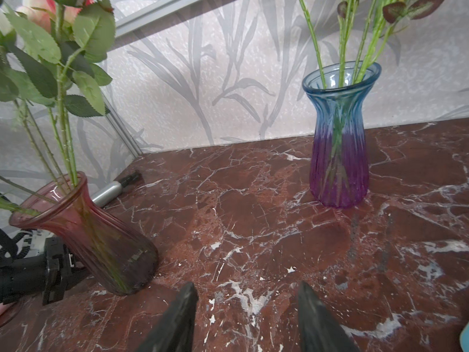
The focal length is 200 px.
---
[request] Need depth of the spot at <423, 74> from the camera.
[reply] 45.1cm or so.
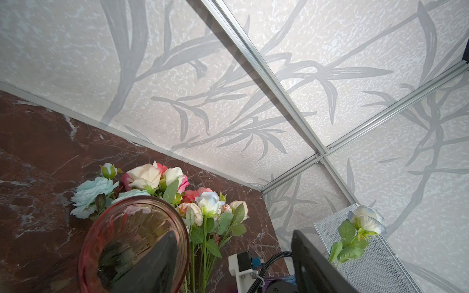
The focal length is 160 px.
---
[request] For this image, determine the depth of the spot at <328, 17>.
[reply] Somewhere near 40.7cm.
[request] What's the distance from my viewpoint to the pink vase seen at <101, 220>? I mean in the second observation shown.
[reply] I'd say 14.2cm.
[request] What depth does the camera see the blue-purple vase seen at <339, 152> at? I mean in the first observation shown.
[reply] I'd estimate 32.1cm.
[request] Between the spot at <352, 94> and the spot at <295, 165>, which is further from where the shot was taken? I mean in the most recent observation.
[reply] That's the spot at <295, 165>.
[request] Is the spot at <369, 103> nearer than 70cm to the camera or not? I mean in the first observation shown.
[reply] Yep
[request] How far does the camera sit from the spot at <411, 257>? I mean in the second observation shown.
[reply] 55.2cm from the camera.
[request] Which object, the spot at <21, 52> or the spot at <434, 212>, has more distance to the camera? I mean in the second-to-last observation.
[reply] The spot at <434, 212> sits farther back.
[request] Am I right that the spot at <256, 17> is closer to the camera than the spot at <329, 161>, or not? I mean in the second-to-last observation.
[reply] Nope
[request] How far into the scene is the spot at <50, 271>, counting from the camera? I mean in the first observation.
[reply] Around 32.8cm.
